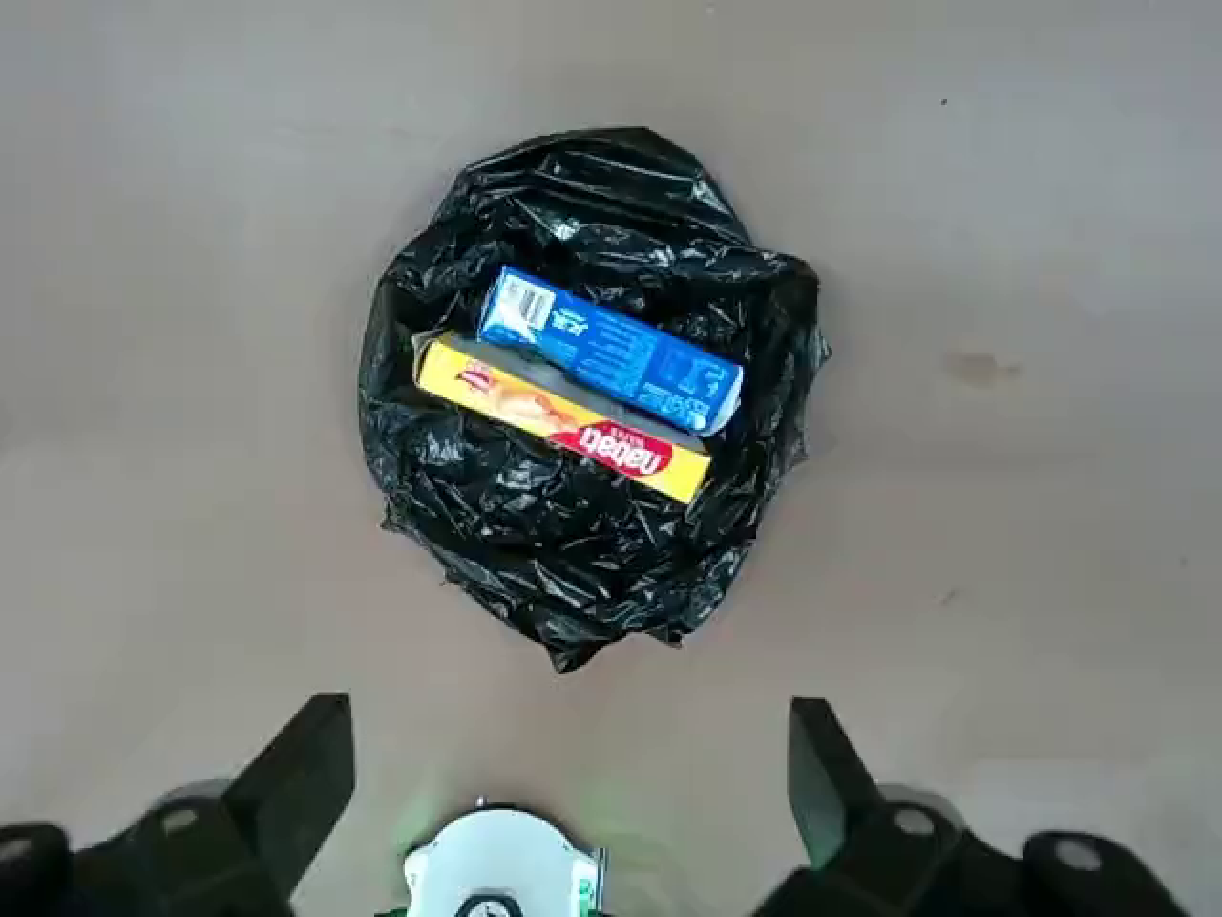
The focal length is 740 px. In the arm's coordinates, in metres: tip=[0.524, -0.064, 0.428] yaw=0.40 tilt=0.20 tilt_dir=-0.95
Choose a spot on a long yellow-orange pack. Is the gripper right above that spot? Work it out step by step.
Long yellow-orange pack: pixel (564, 423)
Where the gripper would land: (586, 371)
Error right in the picture ≈ -0.015 m
Error up in the picture ≈ -0.027 m
Picture right, in the arm's axes = (cos(yaw), sin(yaw)) = (cos(0.40), sin(0.40)) = (0.921, 0.389)
Picture up, in the arm's axes = (-sin(yaw), cos(yaw)) = (-0.389, 0.921)
Move = error right × picture right + error up × picture up = -0.015 × (0.921, 0.389) + (-0.027) × (-0.389, 0.921) = (-0.003, -0.031) m
Target = tip + move = (0.524, -0.064) + (-0.003, -0.031) = (0.521, -0.095) m
Length of the move = √((-0.003)² + (-0.031)²) = 0.031 m
Lined up (within 0.02 m)? 0.031 ≥ 0.02, so no
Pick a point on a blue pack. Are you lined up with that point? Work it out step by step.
Blue pack: pixel (608, 350)
Where the gripper would land: (586, 371)
Error right in the picture ≈ 0.014 m
Error up in the picture ≈ 0.013 m
Picture right, in the arm's axes = (cos(yaw), sin(yaw)) = (cos(0.40), sin(0.40)) = (0.921, 0.389)
Picture up, in the arm's axes = (-sin(yaw), cos(yaw)) = (-0.389, 0.921)
Move = error right × picture right + error up × picture up = 0.014 × (0.921, 0.389) + 0.013 × (-0.389, 0.921) = (0.008, 0.017) m
Target = tip + move = (0.524, -0.064) + (0.008, 0.017) = (0.532, -0.047) m
Length of the move = √(0.008² + 0.017²) = 0.019 m
Lined up (within 0.02 m)? 0.019 < 0.02, so yes
